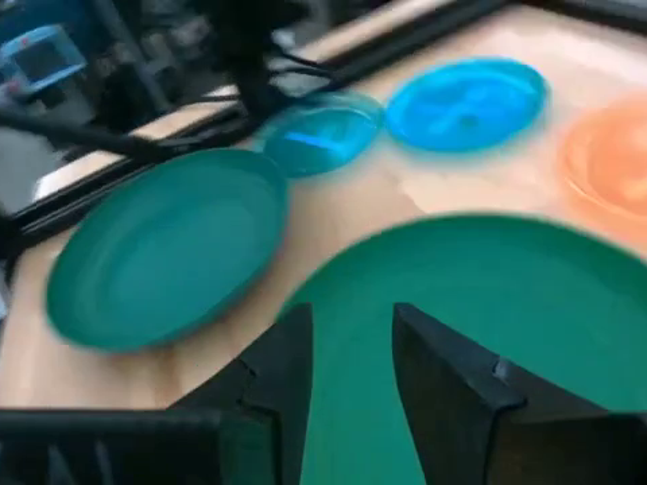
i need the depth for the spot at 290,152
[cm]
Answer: 49cm
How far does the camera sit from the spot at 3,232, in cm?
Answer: 52cm
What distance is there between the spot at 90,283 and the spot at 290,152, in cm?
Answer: 25cm
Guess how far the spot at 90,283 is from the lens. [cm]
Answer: 42cm
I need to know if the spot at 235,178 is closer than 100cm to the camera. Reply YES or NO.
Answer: YES
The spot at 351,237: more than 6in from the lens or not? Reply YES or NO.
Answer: YES
